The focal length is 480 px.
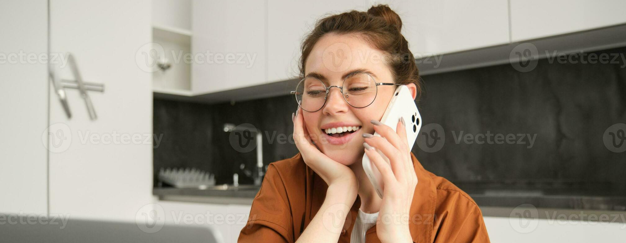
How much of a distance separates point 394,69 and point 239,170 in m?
2.11

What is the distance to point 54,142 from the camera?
217 cm

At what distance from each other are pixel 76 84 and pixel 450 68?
1768 millimetres

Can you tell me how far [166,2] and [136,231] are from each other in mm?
2861

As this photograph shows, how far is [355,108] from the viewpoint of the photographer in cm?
102

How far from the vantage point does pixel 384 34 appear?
1.11 meters

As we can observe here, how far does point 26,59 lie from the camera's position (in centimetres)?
215

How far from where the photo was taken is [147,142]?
252 cm

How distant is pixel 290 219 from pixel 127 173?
1654 mm

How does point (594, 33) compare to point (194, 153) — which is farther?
point (194, 153)

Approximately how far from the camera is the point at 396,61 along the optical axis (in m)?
1.12

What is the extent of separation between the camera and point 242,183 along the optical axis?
302cm

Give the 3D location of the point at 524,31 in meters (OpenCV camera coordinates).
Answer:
(0.75, -0.32, 1.72)

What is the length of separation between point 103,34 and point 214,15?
0.63 m

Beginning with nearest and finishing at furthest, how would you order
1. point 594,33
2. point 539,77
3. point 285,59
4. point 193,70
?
1. point 594,33
2. point 539,77
3. point 285,59
4. point 193,70

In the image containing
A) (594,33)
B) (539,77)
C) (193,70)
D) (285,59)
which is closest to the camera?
(594,33)

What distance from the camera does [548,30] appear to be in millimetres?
1669

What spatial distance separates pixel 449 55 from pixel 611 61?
0.62 metres

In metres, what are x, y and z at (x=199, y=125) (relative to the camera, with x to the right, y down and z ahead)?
(-0.76, 0.03, 3.20)

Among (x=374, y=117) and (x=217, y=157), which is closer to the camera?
(x=374, y=117)

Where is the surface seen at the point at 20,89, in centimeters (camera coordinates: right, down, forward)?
(-131, -14, 212)

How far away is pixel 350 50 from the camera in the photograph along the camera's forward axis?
1057mm

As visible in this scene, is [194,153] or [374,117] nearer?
[374,117]
